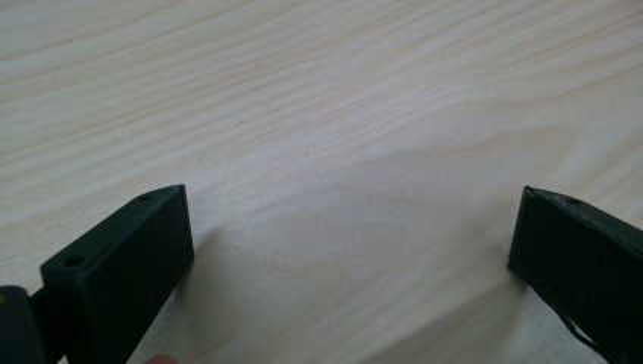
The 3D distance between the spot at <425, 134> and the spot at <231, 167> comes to 69 millimeters.
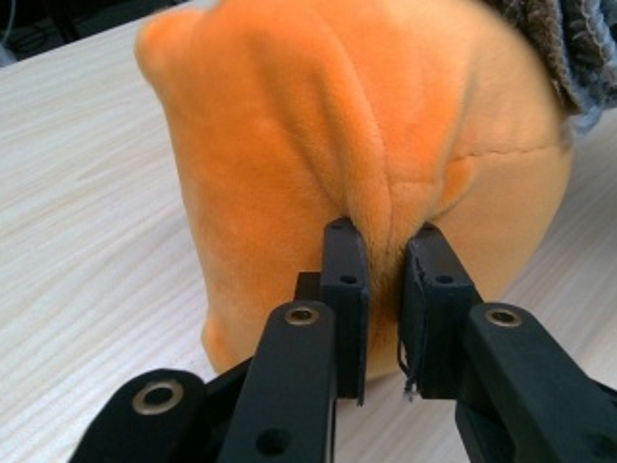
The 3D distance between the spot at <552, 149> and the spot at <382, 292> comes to 57 millimeters.
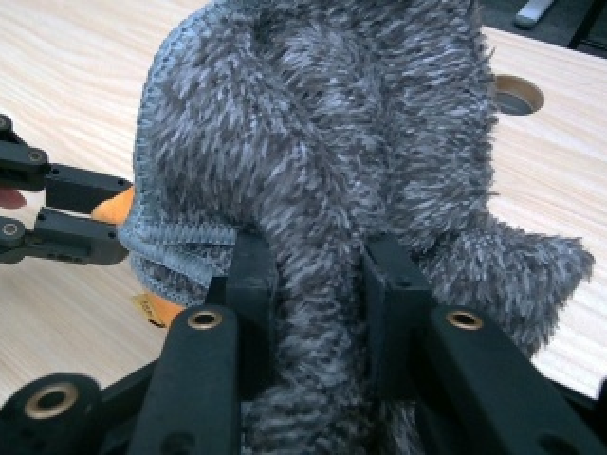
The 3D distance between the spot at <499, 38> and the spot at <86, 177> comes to 380 millimeters.
